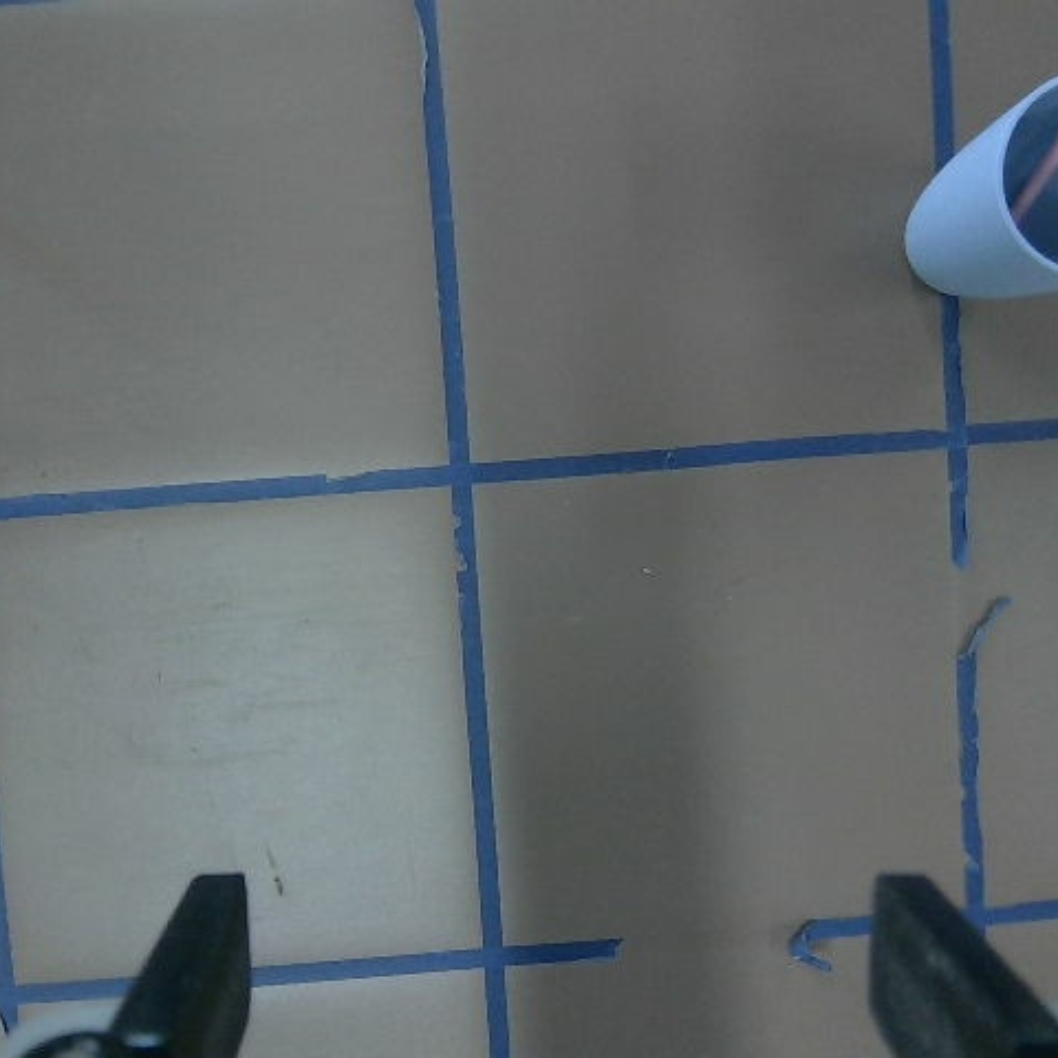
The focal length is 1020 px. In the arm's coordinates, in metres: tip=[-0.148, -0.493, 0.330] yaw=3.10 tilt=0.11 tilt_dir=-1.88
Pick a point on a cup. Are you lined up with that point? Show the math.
Cup: pixel (1041, 201)
Where the gripper would land: (486, 644)
Offset right in the picture ≈ 0.256 m
Offset up in the picture ≈ 0.200 m
Picture right, in the arm's axes = (cos(yaw), sin(yaw)) = (cos(3.10), sin(3.10)) = (-0.999, 0.042)
Picture up, in the arm's axes = (-sin(yaw), cos(yaw)) = (-0.042, -0.999)
Move = offset right × picture right + offset up × picture up = 0.256 × (-0.999, 0.042) + 0.200 × (-0.042, -0.999) = (-0.264, -0.189) m
New position = tip + move = (-0.148, -0.493) + (-0.264, -0.189) = (-0.412, -0.682) m
Distance to move = √((-0.264)² + (-0.189)²) = 0.325 m
Lined up (within 0.02 m)? 0.325 ≥ 0.02, so no
